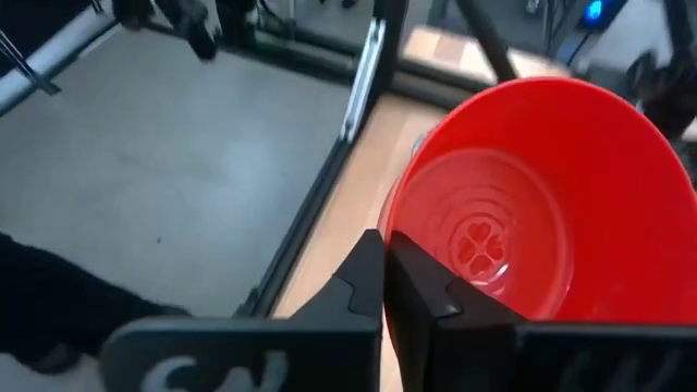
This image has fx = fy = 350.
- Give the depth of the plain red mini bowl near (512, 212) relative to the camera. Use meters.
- 0.154 metres
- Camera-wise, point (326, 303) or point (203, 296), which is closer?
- point (326, 303)
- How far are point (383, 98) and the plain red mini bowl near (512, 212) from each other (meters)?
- 0.418 metres
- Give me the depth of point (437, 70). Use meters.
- 0.553 metres
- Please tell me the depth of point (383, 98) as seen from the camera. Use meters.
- 0.541 metres
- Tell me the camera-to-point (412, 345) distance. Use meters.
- 0.077 metres
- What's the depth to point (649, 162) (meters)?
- 0.133 metres
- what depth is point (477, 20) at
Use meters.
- 0.412 metres
